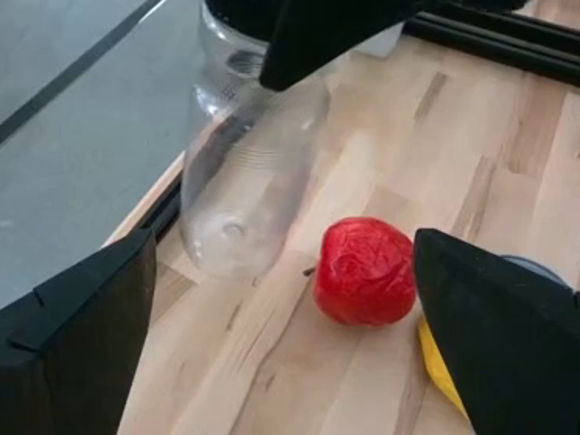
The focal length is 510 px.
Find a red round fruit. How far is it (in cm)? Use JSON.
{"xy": [364, 277], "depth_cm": 33.8}
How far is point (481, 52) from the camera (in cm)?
57.6
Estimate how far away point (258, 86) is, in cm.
22.0
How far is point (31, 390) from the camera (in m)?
0.06
